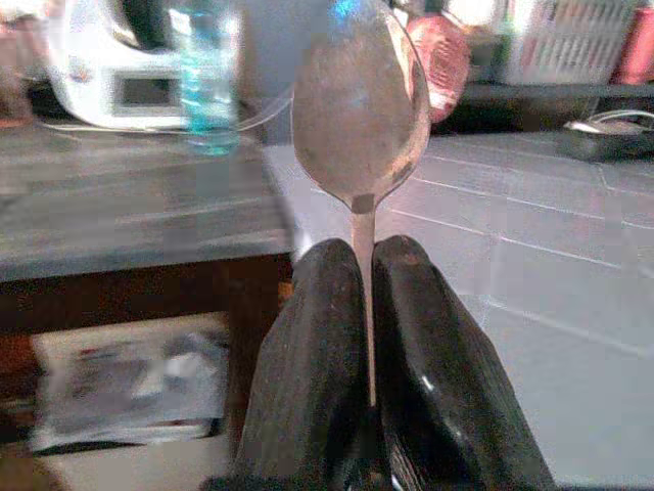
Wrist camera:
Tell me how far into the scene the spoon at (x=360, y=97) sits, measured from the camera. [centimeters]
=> about 11.6 centimeters
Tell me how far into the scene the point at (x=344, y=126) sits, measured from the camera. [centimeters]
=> about 11.8 centimeters
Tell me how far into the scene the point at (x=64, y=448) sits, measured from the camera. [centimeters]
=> about 70.6 centimeters
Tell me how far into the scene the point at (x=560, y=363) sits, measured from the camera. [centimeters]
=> about 21.6 centimeters
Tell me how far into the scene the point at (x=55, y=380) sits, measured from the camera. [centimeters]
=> about 80.8 centimeters
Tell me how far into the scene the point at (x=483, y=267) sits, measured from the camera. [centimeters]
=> about 30.6 centimeters
